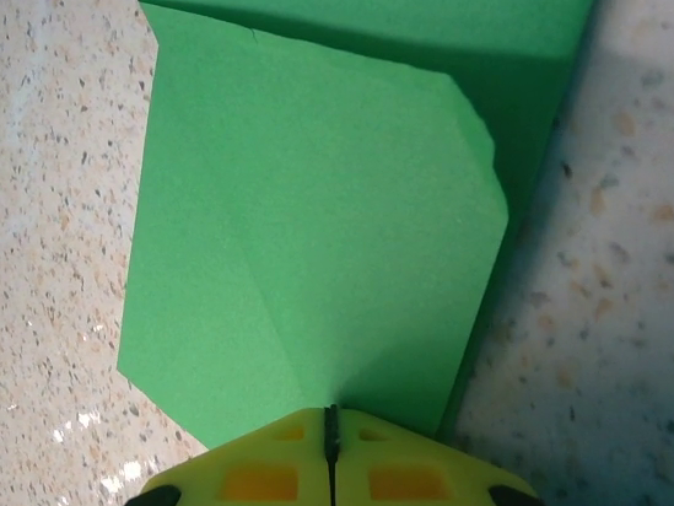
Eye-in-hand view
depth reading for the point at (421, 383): 8.2 cm
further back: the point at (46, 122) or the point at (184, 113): the point at (46, 122)
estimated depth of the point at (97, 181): 14.0 cm
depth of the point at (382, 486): 7.0 cm
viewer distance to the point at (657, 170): 6.2 cm
